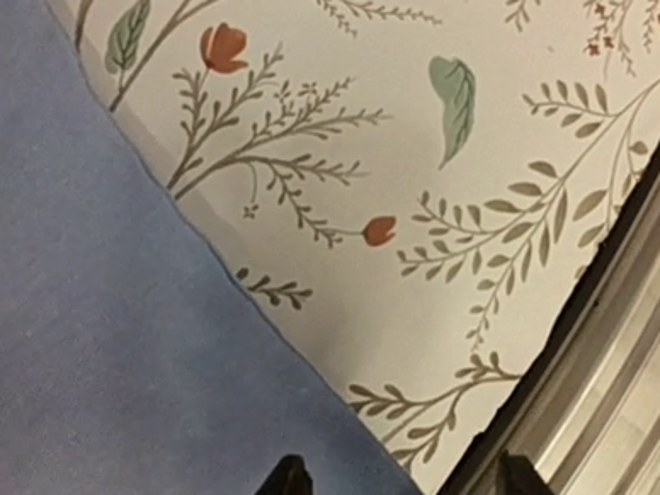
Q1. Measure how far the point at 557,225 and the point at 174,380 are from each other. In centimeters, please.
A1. 11

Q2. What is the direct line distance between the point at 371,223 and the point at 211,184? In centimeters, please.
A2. 4

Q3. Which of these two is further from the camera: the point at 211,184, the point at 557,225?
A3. point at 557,225

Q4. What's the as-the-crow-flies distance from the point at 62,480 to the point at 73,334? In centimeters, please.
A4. 4

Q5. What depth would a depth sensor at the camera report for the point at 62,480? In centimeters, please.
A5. 13

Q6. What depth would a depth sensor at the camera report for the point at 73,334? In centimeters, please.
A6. 12

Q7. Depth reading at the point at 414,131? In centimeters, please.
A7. 14

